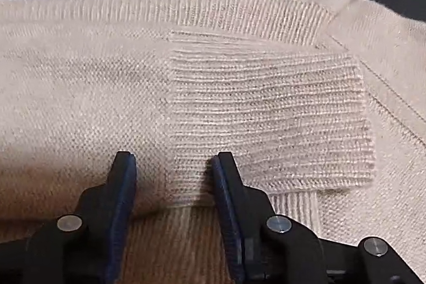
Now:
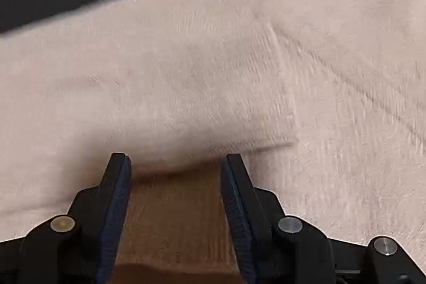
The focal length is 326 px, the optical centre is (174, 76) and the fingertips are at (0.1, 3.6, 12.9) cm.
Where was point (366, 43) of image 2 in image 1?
[415, 92]
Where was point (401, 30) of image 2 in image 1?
out of view
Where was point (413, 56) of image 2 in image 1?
out of view
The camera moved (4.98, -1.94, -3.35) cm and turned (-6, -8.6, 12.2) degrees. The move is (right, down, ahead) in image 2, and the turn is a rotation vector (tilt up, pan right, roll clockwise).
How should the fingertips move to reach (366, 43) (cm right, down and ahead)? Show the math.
In image 1: (415, 92)
Lens distortion: too large to triangulate
Estimated depth ≈ 16.0 cm
Right of the camera ≈ 10.8 cm
Down from the camera ≈ -1.9 cm
From the fingertips = (right, down, depth) - fingertips = (10.8, -1.9, 16.0) - (0.1, 3.6, 12.9) = (10.7, -5.5, 3.1) cm
Between the fingers? no
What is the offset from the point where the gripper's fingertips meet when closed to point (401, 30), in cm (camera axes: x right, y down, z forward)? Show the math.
In image 1: out of view, so can't triangulate
Estimated depth ≈ 15.7 cm
Right of the camera ≈ 13.4 cm
Down from the camera ≈ -2.7 cm
From the fingertips = (right, down, depth) - fingertips = (13.4, -2.7, 15.7) - (0.1, 3.6, 12.9) = (13.3, -6.3, 2.8) cm
Between the fingers? no
